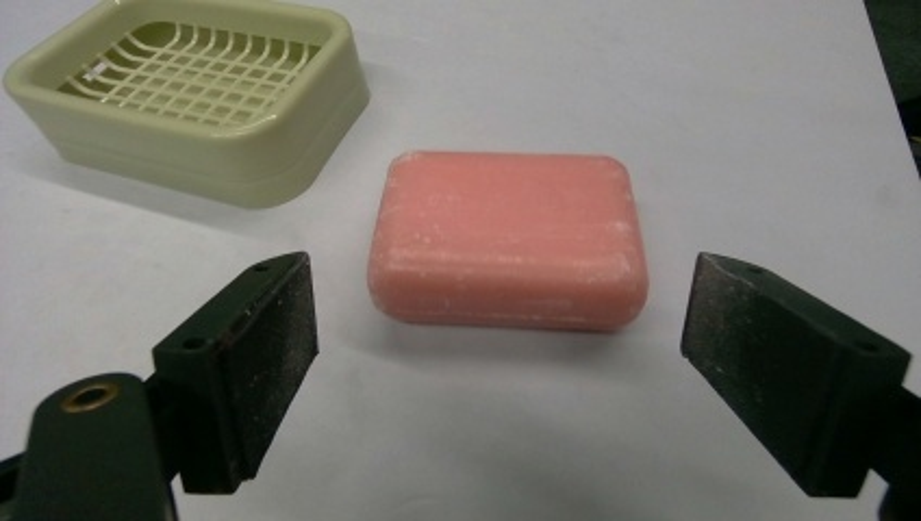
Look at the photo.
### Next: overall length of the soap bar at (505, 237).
0.074 m.

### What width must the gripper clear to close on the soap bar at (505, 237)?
0.052 m.

